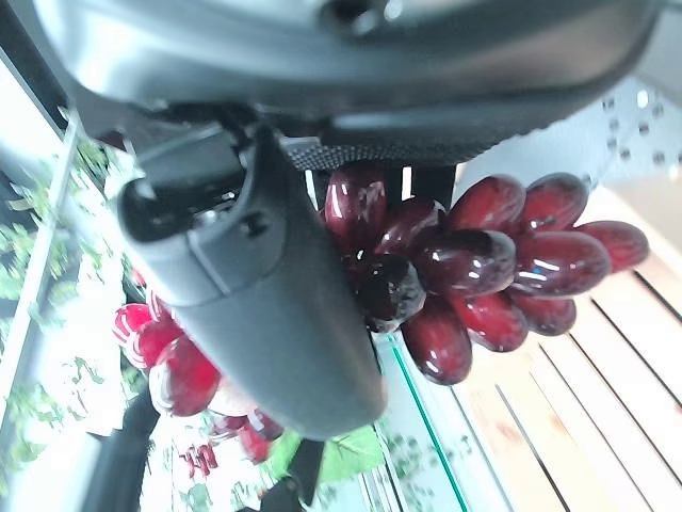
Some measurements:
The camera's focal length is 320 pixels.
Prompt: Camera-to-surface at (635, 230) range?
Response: It's 104 millimeters away.

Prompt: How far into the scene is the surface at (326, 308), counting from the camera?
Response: Somewhere near 69 millimeters.

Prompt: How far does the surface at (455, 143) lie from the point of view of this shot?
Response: Approximately 70 millimeters.

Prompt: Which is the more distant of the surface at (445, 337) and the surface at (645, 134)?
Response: Probably the surface at (645, 134).

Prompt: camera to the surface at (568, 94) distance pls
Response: Around 52 millimeters.

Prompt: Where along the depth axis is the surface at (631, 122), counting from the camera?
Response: 295 millimeters, roughly.

